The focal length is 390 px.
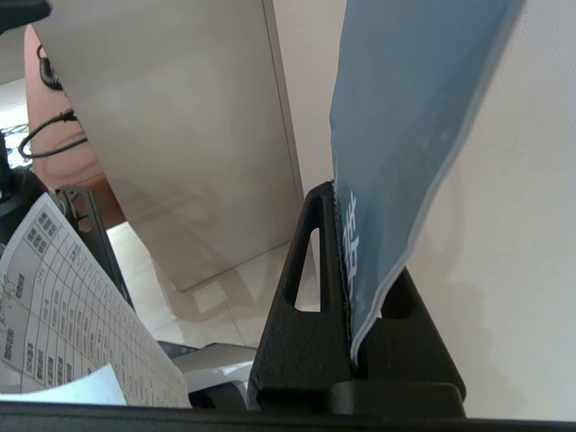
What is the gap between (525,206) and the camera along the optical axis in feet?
0.803

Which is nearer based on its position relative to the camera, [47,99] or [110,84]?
[110,84]

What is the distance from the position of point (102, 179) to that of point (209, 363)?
0.421m

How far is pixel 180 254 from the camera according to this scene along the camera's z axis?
3.275ft

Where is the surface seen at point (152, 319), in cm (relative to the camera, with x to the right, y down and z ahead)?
(-38.4, 29.1, 109.2)

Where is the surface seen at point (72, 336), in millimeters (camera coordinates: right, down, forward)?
(-153, 85, 274)

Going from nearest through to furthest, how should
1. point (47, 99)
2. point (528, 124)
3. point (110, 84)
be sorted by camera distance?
point (528, 124) < point (110, 84) < point (47, 99)

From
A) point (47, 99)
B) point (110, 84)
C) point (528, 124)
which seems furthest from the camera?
point (47, 99)

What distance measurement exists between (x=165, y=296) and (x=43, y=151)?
509 millimetres

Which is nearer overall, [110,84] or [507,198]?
[507,198]

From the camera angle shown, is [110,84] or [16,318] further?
[110,84]

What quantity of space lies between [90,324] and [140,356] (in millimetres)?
88

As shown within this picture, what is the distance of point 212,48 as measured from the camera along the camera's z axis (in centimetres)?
70.6

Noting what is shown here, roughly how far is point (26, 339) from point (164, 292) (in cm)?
94.7

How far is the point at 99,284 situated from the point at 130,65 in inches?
18.51

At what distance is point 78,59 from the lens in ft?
2.047

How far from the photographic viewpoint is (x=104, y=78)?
0.659 metres

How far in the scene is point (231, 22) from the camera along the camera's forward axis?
2.273 feet

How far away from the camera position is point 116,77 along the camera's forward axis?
666 millimetres

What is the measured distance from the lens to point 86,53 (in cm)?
62.4

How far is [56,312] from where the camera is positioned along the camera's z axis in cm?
26.6

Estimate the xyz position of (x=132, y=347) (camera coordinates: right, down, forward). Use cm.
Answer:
(-14.8, 12.4, 36.7)

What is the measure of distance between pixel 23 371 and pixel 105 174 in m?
0.626
